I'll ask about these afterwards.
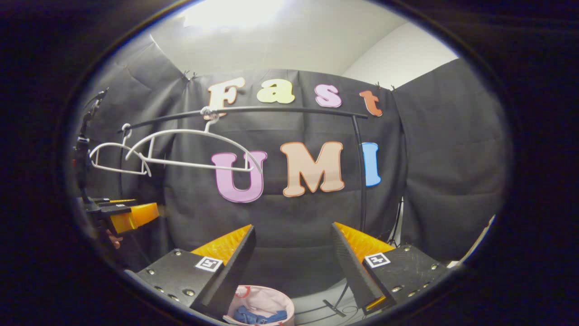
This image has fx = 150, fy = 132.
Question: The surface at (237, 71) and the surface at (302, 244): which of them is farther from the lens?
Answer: The surface at (237, 71) is the more distant one.

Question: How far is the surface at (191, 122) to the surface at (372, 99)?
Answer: 1365 mm

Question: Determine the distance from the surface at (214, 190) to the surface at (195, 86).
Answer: Around 904 mm, point to point.

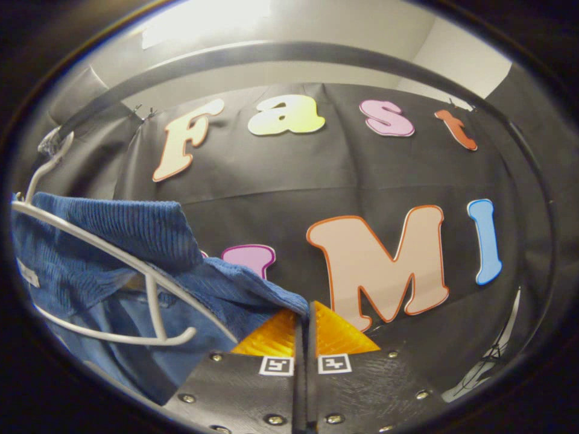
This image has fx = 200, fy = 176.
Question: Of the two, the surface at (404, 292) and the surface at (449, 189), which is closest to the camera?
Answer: Going with the surface at (404, 292).

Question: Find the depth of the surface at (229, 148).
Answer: 509 mm.

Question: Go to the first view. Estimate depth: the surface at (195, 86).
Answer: Roughly 754 mm.

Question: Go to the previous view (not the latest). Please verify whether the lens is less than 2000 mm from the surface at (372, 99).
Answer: yes

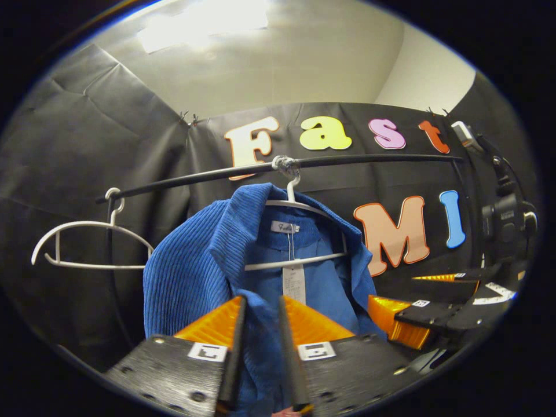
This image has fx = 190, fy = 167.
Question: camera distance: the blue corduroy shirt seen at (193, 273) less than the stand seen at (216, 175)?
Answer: yes

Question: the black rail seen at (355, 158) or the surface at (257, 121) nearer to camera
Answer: The black rail seen at (355, 158), I think.

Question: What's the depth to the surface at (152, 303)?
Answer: The surface at (152, 303) sits about 102 mm away.

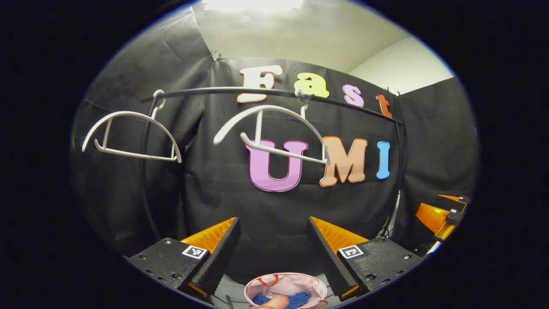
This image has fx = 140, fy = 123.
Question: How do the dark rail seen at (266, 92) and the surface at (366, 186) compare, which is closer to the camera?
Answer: Should be the dark rail seen at (266, 92).

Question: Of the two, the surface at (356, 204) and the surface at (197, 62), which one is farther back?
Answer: The surface at (356, 204) is more distant.

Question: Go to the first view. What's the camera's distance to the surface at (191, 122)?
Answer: 677 mm.

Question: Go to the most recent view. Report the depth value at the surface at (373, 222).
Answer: Approximately 709 mm.

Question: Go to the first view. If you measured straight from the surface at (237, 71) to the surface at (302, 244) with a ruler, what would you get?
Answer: Approximately 1412 mm.

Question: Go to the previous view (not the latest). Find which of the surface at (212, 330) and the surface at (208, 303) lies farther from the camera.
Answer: The surface at (208, 303) is further away.

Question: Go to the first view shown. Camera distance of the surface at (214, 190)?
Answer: Maybe 691 mm.

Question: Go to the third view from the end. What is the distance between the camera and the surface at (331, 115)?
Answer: Estimated at 548 mm.

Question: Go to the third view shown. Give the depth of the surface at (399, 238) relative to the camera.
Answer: About 591 mm from the camera.

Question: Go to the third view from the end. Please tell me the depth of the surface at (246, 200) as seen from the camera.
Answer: 442 mm.

